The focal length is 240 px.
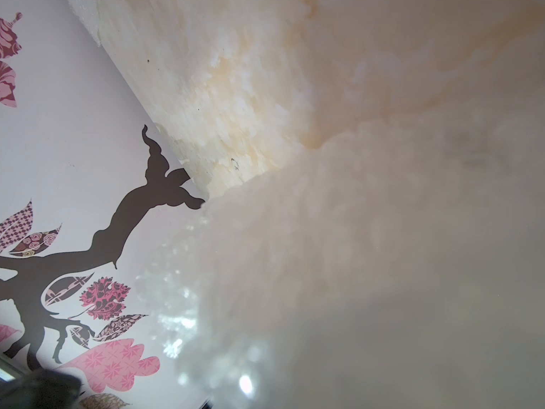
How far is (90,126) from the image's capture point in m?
0.462

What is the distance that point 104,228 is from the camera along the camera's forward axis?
492 millimetres

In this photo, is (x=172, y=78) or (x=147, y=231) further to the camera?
(x=147, y=231)

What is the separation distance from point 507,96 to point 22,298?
660mm

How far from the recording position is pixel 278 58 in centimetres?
11.5

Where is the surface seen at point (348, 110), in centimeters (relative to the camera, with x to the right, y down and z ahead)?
(3.3, -3.8, 10.1)

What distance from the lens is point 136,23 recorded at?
0.758 feet

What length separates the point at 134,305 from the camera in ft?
1.754

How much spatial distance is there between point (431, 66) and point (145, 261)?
0.588m

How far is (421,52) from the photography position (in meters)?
0.069

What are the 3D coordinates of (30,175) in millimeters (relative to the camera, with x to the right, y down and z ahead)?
(-423, -47, 428)

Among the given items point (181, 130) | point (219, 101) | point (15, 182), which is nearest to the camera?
point (219, 101)

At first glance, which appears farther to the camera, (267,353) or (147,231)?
(147,231)

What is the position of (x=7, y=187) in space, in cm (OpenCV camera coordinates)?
(-44.8, -2.6, 41.6)

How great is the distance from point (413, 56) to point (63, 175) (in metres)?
0.573

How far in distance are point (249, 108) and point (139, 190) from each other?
44.4 centimetres

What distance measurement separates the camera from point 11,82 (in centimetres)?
40.3

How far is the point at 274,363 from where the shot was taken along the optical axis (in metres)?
0.072

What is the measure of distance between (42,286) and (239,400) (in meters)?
0.568

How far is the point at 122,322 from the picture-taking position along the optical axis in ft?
1.729

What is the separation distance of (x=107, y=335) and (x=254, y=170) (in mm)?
525

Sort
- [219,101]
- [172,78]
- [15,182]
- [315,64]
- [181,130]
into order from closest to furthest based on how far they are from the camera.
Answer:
[315,64] → [219,101] → [172,78] → [181,130] → [15,182]

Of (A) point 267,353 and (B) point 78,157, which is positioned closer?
(A) point 267,353
